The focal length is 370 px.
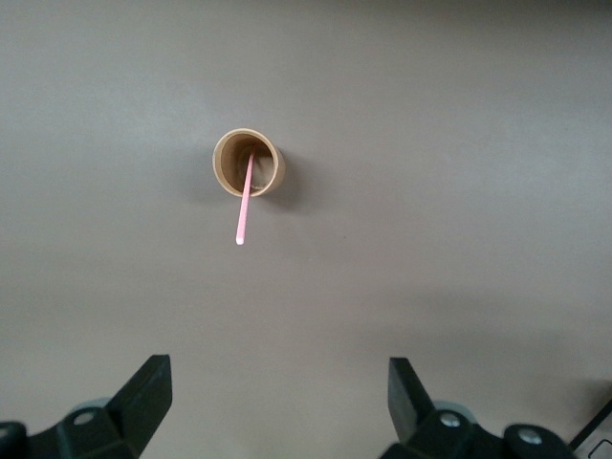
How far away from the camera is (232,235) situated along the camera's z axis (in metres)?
0.586

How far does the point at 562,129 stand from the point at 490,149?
113 millimetres

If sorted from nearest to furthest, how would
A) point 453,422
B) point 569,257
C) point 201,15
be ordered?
point 453,422, point 201,15, point 569,257

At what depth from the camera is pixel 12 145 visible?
1.878 ft

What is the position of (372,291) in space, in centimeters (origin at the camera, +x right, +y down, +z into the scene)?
(10.3, 9.6, 59.3)

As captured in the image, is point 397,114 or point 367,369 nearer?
point 397,114

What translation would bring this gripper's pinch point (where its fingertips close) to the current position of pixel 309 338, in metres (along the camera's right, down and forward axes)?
(0.012, 0.117, 0.441)

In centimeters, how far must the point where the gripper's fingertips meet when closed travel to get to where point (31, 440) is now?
9.1

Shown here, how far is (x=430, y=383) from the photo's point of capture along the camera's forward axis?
2.004 feet

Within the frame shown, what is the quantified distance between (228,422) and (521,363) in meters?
0.500

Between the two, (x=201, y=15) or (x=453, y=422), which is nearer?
(x=453, y=422)

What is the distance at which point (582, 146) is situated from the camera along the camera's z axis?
0.561 metres

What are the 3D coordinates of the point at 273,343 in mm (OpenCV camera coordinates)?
(-58, 185, 607)

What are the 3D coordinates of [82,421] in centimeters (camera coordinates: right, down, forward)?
(-6.4, 5.4, 10.5)

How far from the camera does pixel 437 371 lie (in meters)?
0.608

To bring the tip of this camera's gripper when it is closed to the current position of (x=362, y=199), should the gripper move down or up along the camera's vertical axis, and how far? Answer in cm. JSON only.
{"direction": "up", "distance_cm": 10.9}

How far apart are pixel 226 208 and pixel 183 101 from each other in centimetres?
17.5

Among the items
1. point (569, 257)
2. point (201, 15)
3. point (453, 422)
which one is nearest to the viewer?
point (453, 422)

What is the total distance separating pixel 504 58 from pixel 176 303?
63.3 cm

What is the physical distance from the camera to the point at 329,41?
1.794ft

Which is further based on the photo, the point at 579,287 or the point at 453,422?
the point at 579,287

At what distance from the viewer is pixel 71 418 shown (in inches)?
4.16

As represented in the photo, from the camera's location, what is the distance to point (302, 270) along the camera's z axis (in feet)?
1.939

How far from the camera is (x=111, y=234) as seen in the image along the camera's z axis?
588 millimetres

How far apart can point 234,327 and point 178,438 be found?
22.5cm

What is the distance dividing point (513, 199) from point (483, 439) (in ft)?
1.814

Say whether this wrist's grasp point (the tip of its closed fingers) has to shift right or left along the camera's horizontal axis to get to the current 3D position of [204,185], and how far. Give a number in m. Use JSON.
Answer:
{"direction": "left", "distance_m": 0.151}
